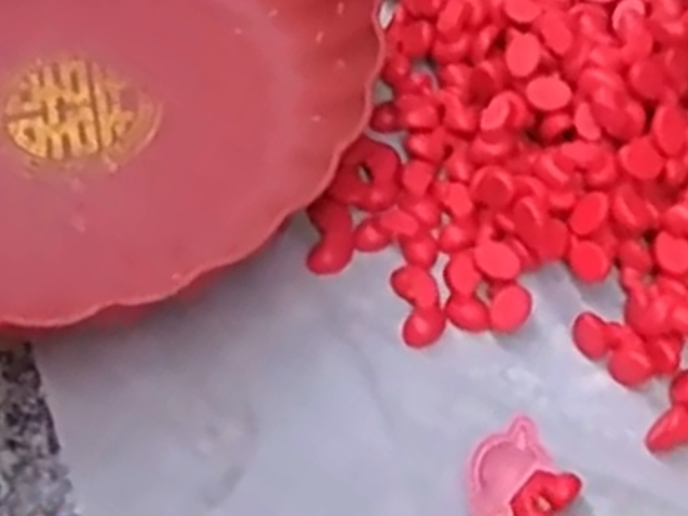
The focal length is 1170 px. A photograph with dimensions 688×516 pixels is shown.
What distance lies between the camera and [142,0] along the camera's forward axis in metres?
0.505

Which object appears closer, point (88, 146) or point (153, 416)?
point (153, 416)

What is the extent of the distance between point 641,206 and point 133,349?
0.187 meters

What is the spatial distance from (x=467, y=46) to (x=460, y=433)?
15.7cm

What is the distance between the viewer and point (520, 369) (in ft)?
1.353

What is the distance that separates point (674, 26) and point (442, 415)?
0.542 feet

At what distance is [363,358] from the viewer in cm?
41.2

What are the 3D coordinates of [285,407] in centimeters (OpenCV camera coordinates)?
(-2.0, 5.1, 40.2)

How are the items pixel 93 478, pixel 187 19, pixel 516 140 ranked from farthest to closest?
pixel 187 19
pixel 516 140
pixel 93 478

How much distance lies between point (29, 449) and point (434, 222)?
0.164 meters

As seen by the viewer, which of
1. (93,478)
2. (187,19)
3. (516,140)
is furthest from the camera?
(187,19)

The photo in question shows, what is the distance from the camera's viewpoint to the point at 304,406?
0.403 m

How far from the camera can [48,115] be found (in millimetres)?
471

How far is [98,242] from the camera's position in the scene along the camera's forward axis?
43.4cm

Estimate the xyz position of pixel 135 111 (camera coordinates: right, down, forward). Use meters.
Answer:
(-0.083, -0.058, 0.471)

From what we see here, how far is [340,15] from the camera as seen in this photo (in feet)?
1.545

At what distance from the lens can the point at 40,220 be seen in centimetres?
44.4

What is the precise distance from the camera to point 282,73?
47.3 centimetres

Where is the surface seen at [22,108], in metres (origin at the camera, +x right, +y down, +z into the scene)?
(-0.128, -0.060, 0.473)

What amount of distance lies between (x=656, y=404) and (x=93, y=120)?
0.242m

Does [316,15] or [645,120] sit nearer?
[645,120]

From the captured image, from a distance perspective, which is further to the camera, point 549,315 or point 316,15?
point 316,15

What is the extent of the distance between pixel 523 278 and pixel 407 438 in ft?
0.252
